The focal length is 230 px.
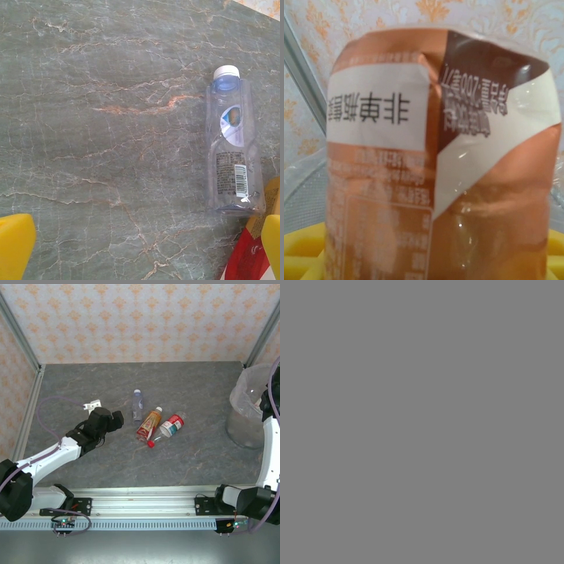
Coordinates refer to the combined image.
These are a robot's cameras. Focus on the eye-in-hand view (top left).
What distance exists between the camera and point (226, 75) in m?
0.279

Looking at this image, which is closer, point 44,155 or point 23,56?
point 44,155

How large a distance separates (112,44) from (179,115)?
126 mm

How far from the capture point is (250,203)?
0.203 meters

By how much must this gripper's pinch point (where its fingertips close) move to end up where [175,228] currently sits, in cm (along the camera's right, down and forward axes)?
(3.2, 5.3, 13.3)

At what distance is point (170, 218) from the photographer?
229 millimetres

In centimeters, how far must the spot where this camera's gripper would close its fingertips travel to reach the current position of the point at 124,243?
12.9

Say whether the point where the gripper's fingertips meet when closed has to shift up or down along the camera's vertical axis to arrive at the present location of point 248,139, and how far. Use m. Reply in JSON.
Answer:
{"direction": "up", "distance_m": 0.036}

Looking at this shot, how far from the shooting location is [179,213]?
23.3 centimetres

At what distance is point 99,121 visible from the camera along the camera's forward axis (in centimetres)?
24.7

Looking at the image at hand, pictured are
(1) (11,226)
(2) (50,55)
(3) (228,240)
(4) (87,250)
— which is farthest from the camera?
(2) (50,55)

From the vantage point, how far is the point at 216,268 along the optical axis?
22.3 centimetres

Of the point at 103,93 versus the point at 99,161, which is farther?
the point at 103,93

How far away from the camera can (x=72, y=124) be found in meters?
0.236

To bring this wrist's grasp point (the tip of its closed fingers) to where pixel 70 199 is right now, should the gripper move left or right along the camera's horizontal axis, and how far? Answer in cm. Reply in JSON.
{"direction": "left", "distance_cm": 6.6}

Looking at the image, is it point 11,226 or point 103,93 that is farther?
point 103,93

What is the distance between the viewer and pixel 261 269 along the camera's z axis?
7.16 inches

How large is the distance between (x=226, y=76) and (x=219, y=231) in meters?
0.180

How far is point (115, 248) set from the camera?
203 millimetres

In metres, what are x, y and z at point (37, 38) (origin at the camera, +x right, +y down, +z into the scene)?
(-0.118, -0.116, 0.264)

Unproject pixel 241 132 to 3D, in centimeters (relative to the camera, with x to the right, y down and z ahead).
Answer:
(10.6, -0.8, 23.6)

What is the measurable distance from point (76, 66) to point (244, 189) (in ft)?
0.724

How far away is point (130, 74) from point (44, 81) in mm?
100

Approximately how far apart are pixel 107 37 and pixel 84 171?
180 mm

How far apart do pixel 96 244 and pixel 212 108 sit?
7.39 inches

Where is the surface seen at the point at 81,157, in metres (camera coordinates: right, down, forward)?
(-0.057, 0.017, 0.226)

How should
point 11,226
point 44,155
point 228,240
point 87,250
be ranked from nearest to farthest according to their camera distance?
point 11,226 < point 87,250 < point 44,155 < point 228,240
